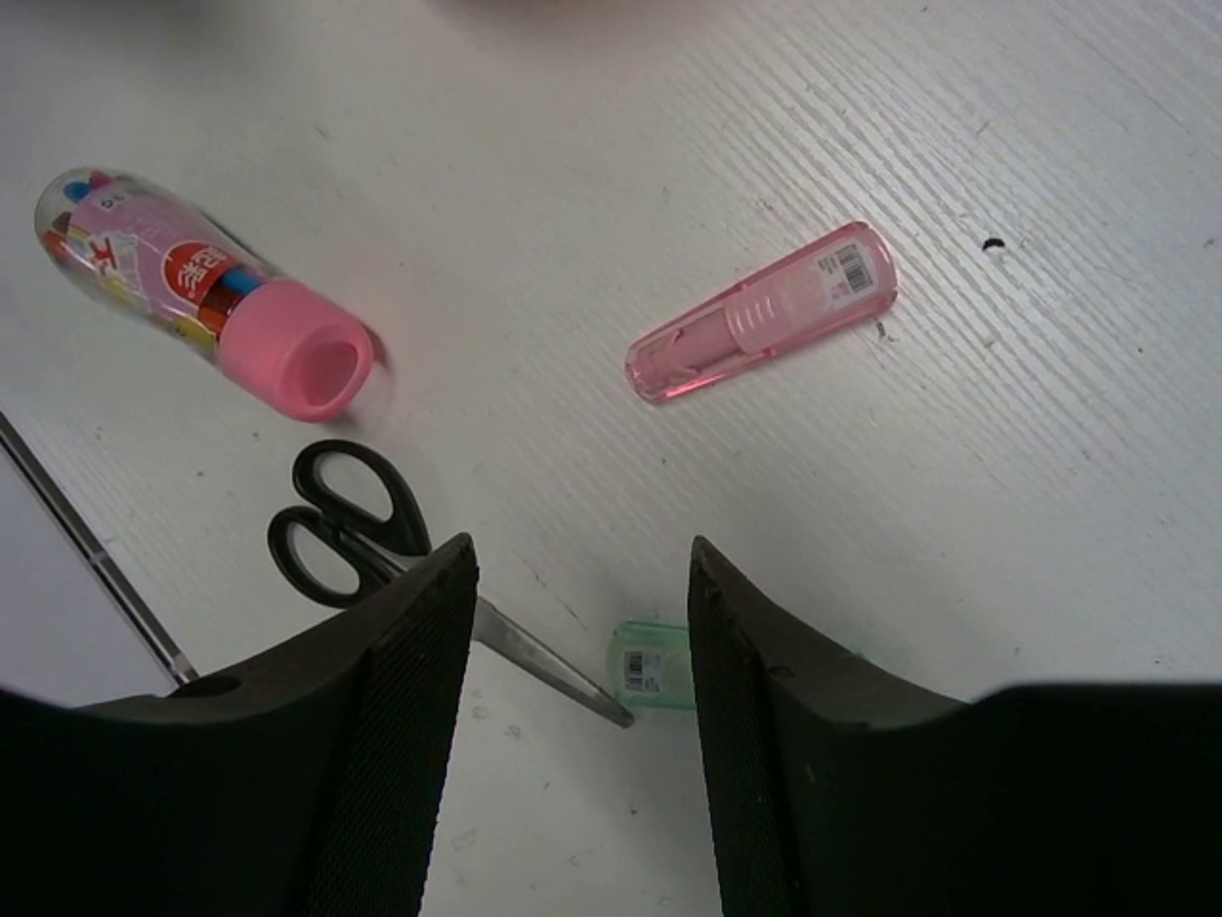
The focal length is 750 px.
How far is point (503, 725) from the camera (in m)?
0.278
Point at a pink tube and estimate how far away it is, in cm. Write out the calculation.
Pixel: (764, 310)
Edge pixels: (632, 386), (891, 256)
Apparent span = sqrt((891 - 632)^2 + (386 - 256)^2) = 290 px
Real span ≈ 8.5 cm
Depth = focal length * real span / apparent span = 750 * 8.5 / 290 = 22.0 cm
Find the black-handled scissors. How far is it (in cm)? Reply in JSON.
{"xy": [354, 516], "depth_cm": 28.2}
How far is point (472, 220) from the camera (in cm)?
26.3
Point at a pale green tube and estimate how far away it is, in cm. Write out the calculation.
Pixel: (653, 669)
Edge pixels: (649, 707), (654, 623)
Apparent span = sqrt((654 - 649)^2 + (707 - 623)^2) = 84 px
Real span ≈ 2.8 cm
Depth = focal length * real span / apparent span = 750 * 2.8 / 84 = 25.0 cm
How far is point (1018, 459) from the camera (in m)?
0.215
